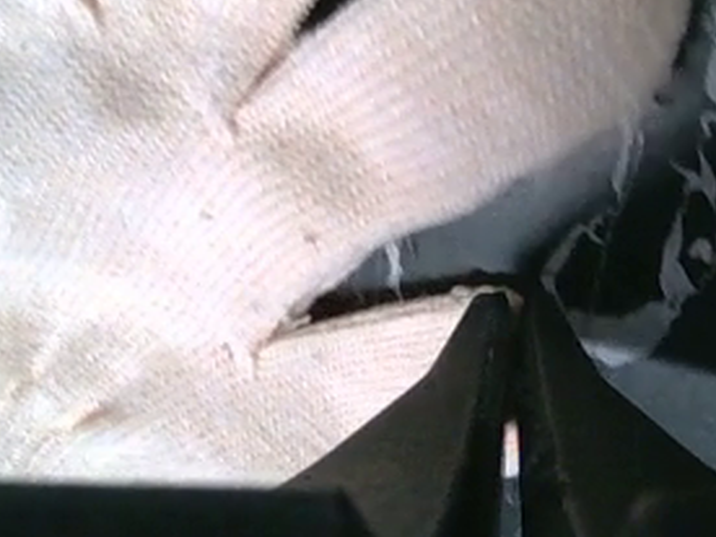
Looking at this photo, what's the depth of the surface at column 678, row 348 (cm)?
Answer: Around 13.9 cm
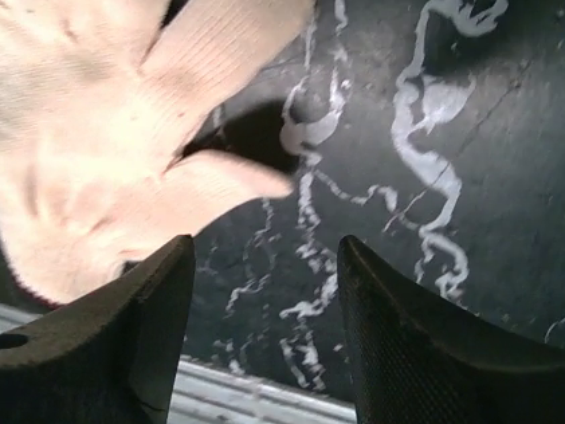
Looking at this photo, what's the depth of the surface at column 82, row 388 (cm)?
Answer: Around 6.5 cm
